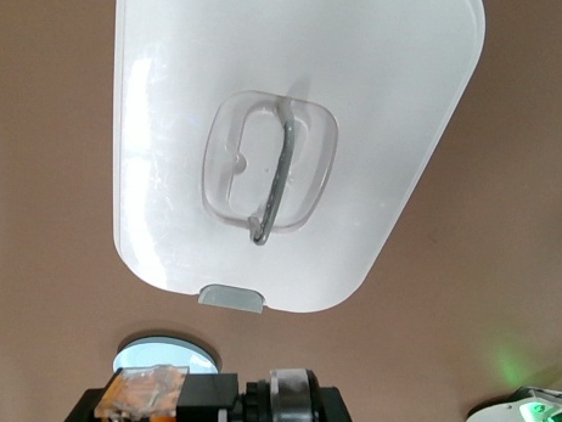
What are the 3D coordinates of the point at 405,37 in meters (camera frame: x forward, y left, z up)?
(0.307, -0.077, 0.109)

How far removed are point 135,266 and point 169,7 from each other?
0.777 ft

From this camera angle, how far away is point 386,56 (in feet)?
1.030

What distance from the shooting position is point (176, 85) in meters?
0.321

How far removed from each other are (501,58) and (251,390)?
45.1 centimetres

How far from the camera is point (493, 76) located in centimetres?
48.9

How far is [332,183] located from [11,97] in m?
0.363

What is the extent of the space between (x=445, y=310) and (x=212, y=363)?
0.379m

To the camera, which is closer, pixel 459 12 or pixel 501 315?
pixel 459 12

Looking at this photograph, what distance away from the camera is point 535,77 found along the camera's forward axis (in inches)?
19.33

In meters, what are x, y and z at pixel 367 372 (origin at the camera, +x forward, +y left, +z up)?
(0.811, -0.149, -0.279)

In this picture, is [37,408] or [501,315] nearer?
[501,315]

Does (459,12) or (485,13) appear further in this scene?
(485,13)

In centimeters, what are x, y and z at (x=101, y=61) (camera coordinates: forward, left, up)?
(47.0, 18.2, 15.2)

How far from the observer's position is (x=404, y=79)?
32.5 centimetres

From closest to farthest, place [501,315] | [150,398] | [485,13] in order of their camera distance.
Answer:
[150,398], [485,13], [501,315]

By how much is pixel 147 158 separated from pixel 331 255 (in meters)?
0.182

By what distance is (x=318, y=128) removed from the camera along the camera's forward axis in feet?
1.136

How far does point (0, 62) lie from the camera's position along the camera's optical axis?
46.6 centimetres

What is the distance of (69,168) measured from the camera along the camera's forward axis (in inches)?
21.55

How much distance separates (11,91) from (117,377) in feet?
1.469

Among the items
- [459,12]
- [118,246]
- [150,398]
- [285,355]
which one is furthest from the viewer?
[285,355]

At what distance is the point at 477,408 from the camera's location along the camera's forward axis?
0.884 meters
